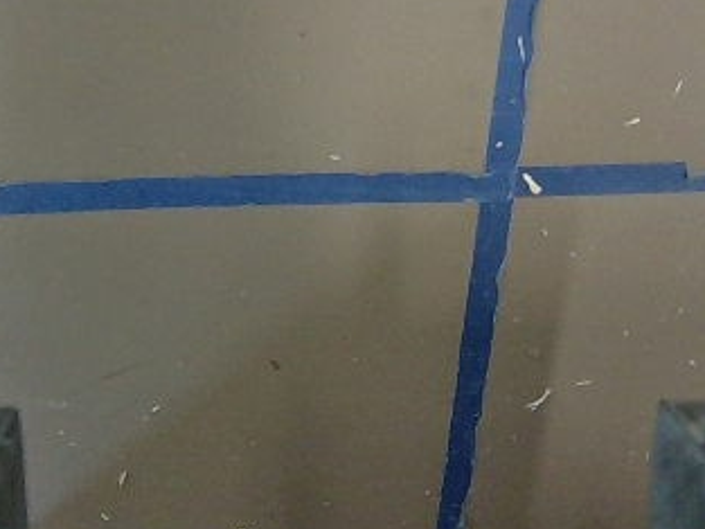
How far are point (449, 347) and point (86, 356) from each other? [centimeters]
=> 11.0
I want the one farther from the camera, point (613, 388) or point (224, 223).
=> point (613, 388)
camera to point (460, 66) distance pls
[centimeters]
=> 28.0
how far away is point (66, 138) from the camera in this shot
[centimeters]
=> 27.4
